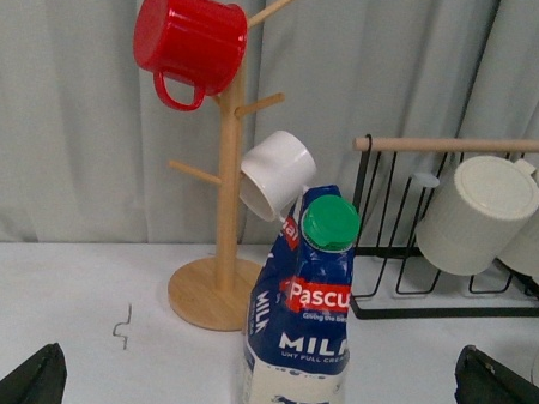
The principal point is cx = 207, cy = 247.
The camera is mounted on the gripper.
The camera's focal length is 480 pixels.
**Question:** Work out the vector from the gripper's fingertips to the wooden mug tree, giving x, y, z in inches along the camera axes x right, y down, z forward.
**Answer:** -0.3, 0.9, 16.7

